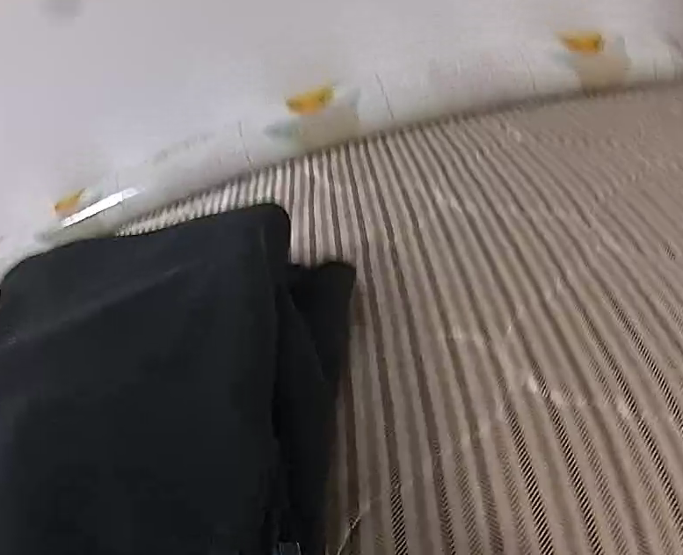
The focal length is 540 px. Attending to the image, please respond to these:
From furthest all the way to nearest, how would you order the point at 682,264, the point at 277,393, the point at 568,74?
the point at 568,74 > the point at 682,264 > the point at 277,393

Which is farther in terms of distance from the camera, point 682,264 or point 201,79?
point 201,79

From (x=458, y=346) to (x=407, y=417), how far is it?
4.2cm

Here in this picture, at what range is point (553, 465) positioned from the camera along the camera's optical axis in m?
0.161

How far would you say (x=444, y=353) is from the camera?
0.220m

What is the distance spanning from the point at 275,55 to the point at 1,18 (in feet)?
0.860

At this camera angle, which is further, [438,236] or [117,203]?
[117,203]

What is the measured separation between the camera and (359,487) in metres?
0.177

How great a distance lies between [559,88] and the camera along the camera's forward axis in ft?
1.335

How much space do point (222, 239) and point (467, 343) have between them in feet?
0.368

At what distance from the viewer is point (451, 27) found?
0.436 metres

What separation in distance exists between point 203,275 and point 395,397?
3.50 inches

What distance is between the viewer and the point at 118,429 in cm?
15.2

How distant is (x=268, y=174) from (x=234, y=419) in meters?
0.328

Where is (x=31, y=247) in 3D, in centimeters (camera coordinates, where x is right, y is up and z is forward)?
(-29.6, 4.3, 47.2)

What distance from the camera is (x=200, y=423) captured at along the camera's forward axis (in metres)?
0.148

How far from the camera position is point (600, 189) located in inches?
11.41

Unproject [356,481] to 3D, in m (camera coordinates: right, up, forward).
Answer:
(0.006, -0.070, 0.179)

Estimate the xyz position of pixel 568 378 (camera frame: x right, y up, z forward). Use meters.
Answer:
(0.085, -0.033, 0.189)

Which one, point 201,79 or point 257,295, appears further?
point 201,79

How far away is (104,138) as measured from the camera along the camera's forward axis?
1.554 feet

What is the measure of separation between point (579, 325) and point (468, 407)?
62 millimetres

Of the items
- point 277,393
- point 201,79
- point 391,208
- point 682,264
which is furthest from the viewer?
point 201,79
